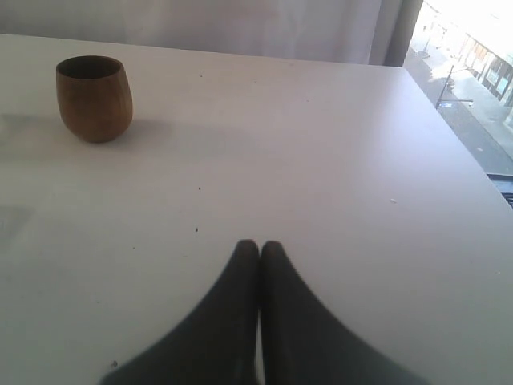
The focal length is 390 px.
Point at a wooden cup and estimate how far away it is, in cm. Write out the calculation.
Pixel: (93, 90)
Edges: (91, 56), (97, 142)
Span in pixels = √((97 - 91)² + (142 - 56)²) = 86 px
True span ≈ 9.5 cm
Depth = focal length × true span / span in pixels = 390 × 9.5 / 86 = 43.1 cm
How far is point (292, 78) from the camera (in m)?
0.644
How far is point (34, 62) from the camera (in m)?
0.616
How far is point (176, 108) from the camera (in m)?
0.527
